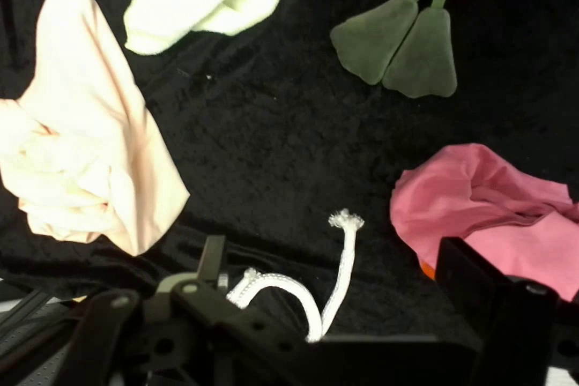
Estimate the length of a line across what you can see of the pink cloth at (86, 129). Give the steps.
Real size ≈ 17.5 cm
Edges: (0, 173), (143, 101)
Size in the image = √((143 − 0)² + (173 − 101)²) = 160 px
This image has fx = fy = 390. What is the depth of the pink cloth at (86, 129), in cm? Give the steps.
Distance from the camera = focal length × real size ÷ size in the image = 390 × 17.5 ÷ 160 = 42.7 cm
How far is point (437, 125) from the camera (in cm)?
38.2
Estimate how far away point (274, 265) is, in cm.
43.7
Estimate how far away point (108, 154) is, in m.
0.393
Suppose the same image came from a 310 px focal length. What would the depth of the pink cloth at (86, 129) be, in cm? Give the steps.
Distance from the camera = focal length × real size ÷ size in the image = 310 × 17.5 ÷ 160 = 33.9 cm
